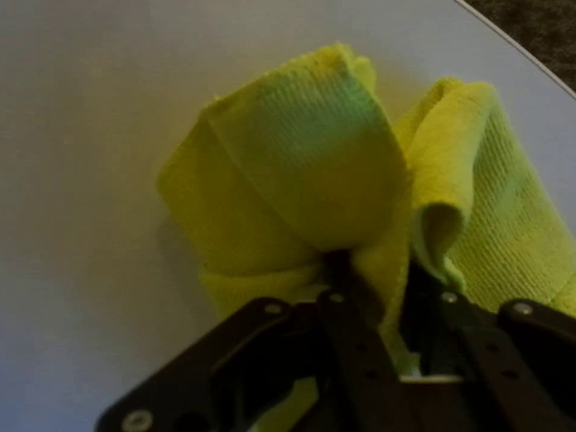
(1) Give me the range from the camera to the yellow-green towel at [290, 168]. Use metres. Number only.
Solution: 0.139
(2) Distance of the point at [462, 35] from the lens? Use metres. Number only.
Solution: 0.185
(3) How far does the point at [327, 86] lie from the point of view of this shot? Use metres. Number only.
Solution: 0.128
